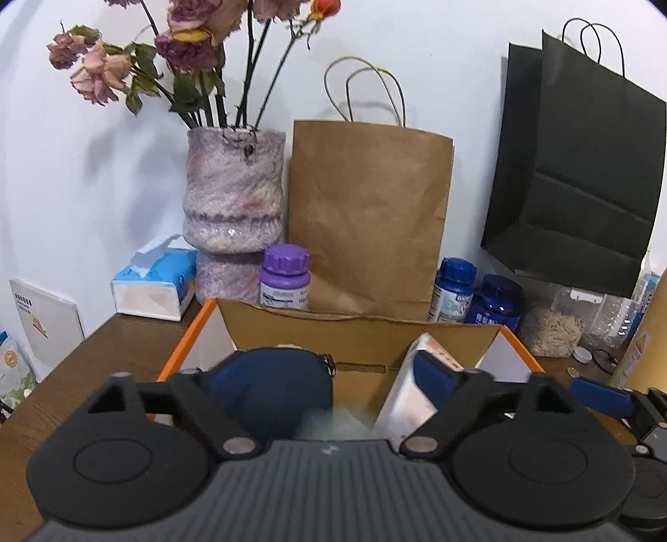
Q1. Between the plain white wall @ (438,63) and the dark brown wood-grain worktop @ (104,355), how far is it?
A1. 56.9 cm.

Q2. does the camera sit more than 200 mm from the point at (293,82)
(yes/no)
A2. Yes.

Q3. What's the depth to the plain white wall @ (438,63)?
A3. 34.2 cm.

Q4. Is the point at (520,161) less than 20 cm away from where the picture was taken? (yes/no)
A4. No.

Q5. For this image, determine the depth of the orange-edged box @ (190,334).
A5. 23.7 cm.

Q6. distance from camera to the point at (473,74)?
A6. 34.1 cm.

